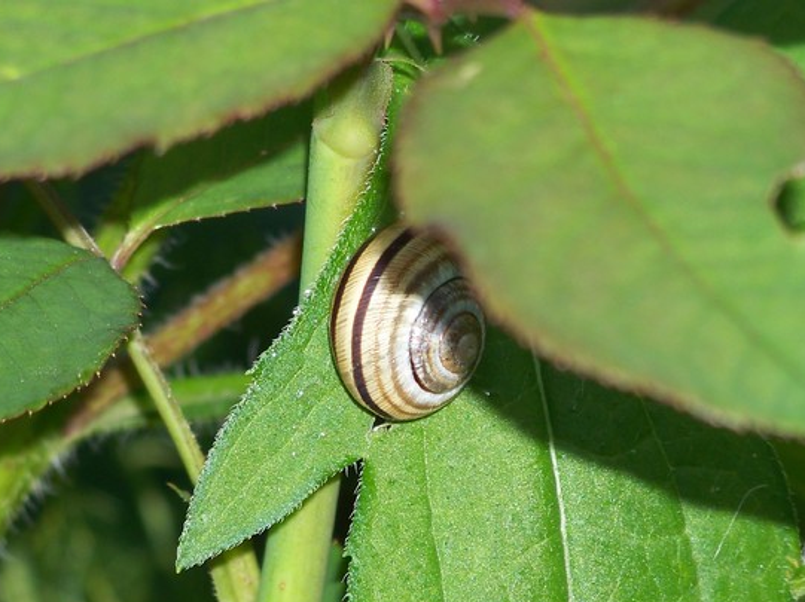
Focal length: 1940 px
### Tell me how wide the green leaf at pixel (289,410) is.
1.2 cm

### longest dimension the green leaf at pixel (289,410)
5.1 cm

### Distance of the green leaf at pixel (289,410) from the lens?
19.2 cm

